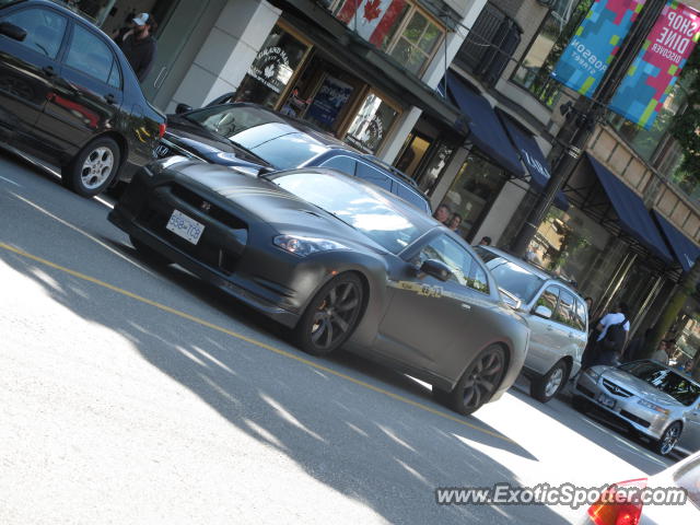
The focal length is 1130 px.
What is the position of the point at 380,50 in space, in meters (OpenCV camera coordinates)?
(0.60, -4.22, 22.53)

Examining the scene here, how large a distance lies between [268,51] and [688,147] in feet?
42.0

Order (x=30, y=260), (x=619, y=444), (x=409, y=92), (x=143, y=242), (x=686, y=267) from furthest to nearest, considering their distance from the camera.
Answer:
(x=686, y=267)
(x=409, y=92)
(x=619, y=444)
(x=143, y=242)
(x=30, y=260)

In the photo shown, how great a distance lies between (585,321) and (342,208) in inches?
358

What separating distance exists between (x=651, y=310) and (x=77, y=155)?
33.0 m

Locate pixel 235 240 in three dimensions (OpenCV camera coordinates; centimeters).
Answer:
(-90, -18, 889)

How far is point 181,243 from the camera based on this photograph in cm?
923

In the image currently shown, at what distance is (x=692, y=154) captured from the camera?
97.3 ft

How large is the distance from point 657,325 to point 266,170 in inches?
846

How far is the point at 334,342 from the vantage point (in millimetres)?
9516

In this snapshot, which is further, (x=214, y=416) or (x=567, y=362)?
(x=567, y=362)

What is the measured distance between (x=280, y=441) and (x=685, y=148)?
999 inches

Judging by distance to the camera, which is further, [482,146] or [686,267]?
[686,267]

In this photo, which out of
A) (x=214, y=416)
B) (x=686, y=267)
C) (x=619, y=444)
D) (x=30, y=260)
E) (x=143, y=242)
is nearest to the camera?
(x=214, y=416)

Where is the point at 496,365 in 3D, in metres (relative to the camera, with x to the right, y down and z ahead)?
(1.46, 1.03, 11.27)

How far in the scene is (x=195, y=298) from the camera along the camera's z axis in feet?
30.2

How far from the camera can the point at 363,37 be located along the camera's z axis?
23281 millimetres

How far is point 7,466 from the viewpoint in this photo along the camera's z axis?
434 centimetres

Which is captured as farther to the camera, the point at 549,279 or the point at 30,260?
the point at 549,279

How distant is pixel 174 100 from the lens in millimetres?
20672

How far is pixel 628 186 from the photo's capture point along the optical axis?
114 ft

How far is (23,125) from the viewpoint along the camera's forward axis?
36.4 feet

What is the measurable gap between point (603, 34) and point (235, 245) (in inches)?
476
